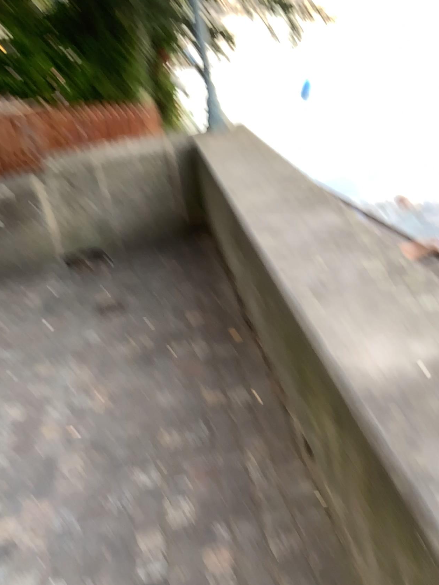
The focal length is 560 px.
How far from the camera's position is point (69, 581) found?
1781 mm

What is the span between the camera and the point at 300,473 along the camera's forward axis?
6.65 ft

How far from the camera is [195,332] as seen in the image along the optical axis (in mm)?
3088

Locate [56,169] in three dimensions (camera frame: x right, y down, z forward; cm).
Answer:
(-124, -94, 426)

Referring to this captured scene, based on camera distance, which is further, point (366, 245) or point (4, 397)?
point (4, 397)

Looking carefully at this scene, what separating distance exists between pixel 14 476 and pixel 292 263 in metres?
1.42

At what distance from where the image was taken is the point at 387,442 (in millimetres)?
1114

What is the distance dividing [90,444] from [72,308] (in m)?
1.48

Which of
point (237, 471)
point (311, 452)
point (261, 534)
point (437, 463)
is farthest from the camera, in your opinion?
point (237, 471)

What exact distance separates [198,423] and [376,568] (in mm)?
1146

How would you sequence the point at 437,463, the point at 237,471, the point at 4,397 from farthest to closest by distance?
the point at 4,397 → the point at 237,471 → the point at 437,463

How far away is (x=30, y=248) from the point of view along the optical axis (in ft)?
14.5

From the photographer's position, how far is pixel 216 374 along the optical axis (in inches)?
105

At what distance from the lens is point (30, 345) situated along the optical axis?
10.8 feet

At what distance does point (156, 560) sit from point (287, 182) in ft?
5.93

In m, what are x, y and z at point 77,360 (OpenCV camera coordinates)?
(-0.76, 0.37, 3.03)

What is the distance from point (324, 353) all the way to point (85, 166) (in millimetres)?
3315

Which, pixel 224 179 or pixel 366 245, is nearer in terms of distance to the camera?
pixel 366 245

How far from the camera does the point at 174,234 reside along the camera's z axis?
456 cm

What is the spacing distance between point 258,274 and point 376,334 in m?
0.71

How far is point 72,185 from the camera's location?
4285 mm

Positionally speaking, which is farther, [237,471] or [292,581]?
[237,471]

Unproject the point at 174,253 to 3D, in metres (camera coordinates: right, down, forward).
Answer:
(-0.34, -0.30, 4.22)
